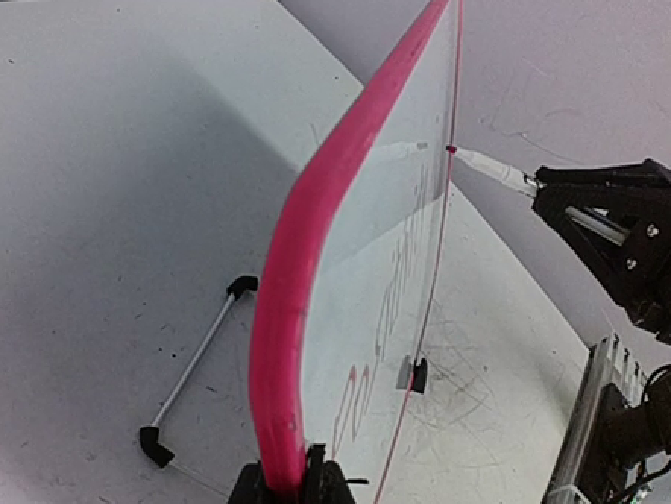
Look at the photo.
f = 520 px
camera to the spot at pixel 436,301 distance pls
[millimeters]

512 millimeters

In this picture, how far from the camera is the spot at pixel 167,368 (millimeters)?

312 millimeters

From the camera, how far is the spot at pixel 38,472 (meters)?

0.228 meters

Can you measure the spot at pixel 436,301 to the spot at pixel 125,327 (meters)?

0.310 meters

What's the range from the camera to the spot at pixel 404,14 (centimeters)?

67.3 centimeters

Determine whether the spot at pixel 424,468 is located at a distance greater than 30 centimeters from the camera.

yep

